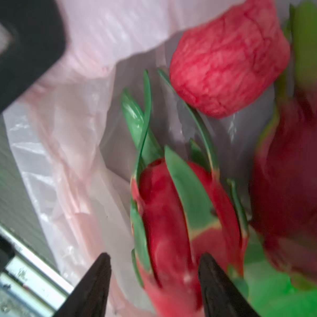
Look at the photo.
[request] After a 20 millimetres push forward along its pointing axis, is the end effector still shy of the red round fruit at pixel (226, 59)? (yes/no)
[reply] yes
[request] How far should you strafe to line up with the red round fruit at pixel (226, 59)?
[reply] Best guess: 33 millimetres right.
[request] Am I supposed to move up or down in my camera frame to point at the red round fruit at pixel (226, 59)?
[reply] Shift up, then it points at the red round fruit at pixel (226, 59).
